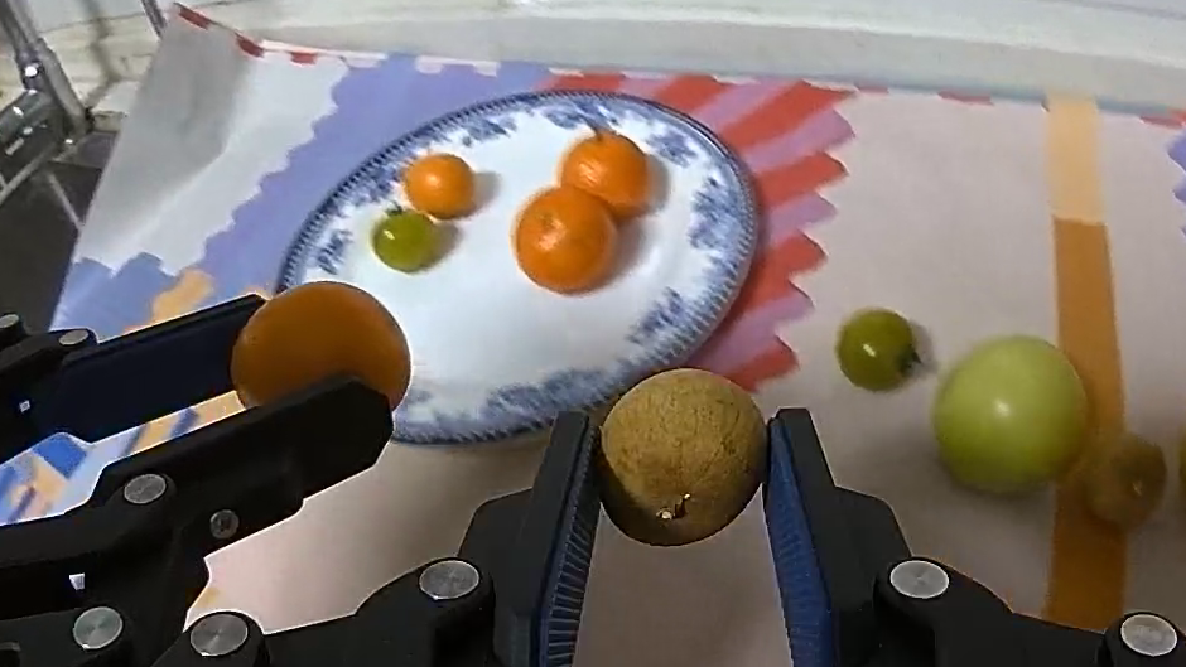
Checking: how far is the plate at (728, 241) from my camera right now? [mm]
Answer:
312 millimetres
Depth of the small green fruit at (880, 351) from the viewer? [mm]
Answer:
251 millimetres
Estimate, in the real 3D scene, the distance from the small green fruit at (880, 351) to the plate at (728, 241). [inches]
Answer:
3.4 inches
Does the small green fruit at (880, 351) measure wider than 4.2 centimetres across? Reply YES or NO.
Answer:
NO
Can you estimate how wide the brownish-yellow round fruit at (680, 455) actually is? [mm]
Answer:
25 millimetres
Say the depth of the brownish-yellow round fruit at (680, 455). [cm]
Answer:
10.9 centimetres
